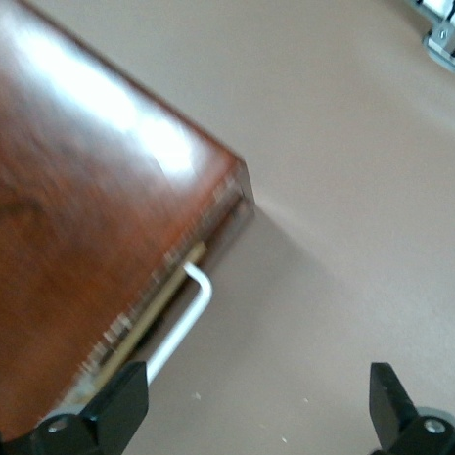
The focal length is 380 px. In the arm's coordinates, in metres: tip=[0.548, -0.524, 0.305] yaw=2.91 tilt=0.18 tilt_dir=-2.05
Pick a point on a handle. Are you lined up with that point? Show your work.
Handle: at (185, 324)
Spot straight below the gripper: (264, 310)
Offset right in the picture ~ -0.065 m
Offset up in the picture ~ 0.005 m (measured in the arm's xy plane; from this camera angle, the point appears below the landing spot)
Picture right, in the arm's axes = (cos(yaw), sin(yaw)) = (cos(2.91), sin(2.91)) = (-0.973, 0.230)
Picture up, in the arm's axes = (-sin(yaw), cos(yaw)) = (-0.230, -0.973)
Move = offset right * picture right + offset up * picture up = -0.065 * (-0.973, 0.230) + 0.005 * (-0.230, -0.973) = (0.062, -0.020) m
New position = tip + move = (0.548, -0.524) + (0.062, -0.020) = (0.610, -0.544) m
Length of the move = sqrt(0.062**2 + (-0.020)**2) = 0.065 m
Lined up (within 0.02 m)? 0.065 >= 0.02, so no
